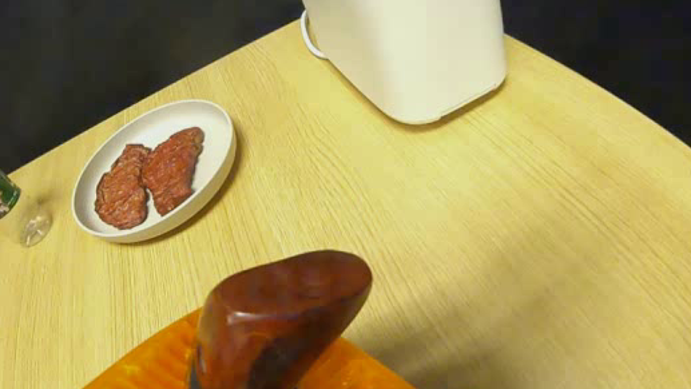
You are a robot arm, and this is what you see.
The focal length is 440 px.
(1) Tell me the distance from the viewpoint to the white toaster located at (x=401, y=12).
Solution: The white toaster located at (x=401, y=12) sits about 26.4 cm away.
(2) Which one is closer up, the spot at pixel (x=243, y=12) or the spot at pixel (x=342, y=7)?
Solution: The spot at pixel (x=342, y=7), it seems.
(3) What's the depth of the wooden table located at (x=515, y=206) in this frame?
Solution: It's 28.7 cm away.
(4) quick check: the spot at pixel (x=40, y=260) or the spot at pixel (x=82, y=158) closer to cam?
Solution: Going with the spot at pixel (x=40, y=260).
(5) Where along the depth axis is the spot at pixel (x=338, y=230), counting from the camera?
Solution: 31.9 cm, roughly.
